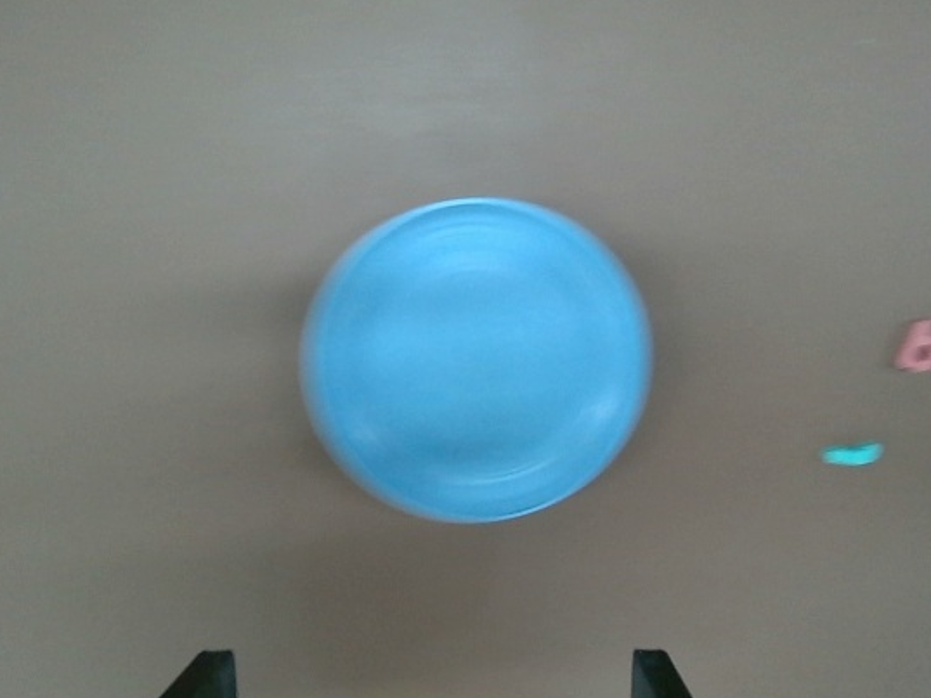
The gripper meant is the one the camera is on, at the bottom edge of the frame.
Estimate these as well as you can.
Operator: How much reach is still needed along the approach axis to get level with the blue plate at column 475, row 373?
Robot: 0.256 m from the fingertips.
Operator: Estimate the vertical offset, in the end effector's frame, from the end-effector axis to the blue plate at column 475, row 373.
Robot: It's 0.063 m up in the gripper's frame.
